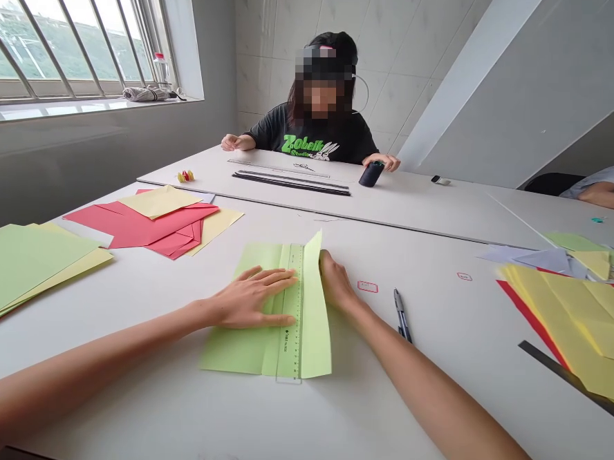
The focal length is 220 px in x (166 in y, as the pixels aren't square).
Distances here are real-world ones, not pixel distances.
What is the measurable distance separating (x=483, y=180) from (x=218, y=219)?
1226 millimetres

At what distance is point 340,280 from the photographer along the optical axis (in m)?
0.347

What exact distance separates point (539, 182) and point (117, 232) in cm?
214.3

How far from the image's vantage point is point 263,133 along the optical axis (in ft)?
3.318

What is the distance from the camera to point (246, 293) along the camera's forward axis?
0.311m

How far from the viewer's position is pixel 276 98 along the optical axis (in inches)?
61.09

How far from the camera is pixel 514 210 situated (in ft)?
2.974

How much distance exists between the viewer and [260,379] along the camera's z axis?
253 mm

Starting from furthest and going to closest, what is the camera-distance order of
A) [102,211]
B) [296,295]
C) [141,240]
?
[102,211]
[141,240]
[296,295]

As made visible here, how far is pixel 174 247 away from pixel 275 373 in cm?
33.0

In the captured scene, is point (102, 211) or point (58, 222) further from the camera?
point (102, 211)

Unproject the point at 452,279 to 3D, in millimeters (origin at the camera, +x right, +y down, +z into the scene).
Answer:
(304, 138, 487)

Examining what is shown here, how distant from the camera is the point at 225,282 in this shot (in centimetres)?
37.8

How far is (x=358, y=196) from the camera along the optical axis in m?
0.748

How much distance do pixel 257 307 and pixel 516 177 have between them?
132.4 cm

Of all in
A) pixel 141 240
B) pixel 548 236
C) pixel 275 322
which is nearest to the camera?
pixel 275 322

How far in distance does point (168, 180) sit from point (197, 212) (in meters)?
0.240

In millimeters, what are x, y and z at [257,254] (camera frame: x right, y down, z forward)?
(-103, 67, 442)

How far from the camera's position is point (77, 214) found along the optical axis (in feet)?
1.465

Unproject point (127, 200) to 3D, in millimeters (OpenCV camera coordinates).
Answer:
(-460, -102, 521)

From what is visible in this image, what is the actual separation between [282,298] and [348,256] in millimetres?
196

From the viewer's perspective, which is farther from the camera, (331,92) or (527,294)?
(331,92)

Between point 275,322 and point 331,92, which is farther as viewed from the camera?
point 331,92
